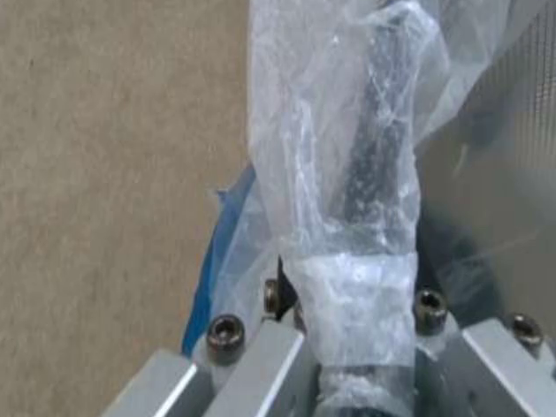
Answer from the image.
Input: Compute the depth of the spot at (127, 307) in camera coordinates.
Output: Approximately 41.2 centimeters.
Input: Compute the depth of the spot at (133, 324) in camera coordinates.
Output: Approximately 40.7 centimeters.
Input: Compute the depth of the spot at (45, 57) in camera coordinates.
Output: Approximately 50.8 centimeters.
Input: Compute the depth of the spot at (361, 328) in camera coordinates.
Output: Approximately 9.1 centimeters.
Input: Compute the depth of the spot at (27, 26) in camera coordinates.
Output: Approximately 52.4 centimeters.
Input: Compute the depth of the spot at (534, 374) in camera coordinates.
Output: Approximately 7.4 centimeters.
